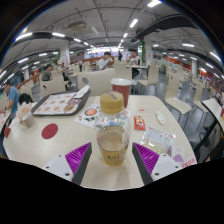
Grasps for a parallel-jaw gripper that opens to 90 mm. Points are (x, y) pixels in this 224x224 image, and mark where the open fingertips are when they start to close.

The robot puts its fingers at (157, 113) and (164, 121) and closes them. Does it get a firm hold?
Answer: No

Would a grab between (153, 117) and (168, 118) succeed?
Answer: Yes

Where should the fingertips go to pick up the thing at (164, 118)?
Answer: [[153, 117], [166, 117]]

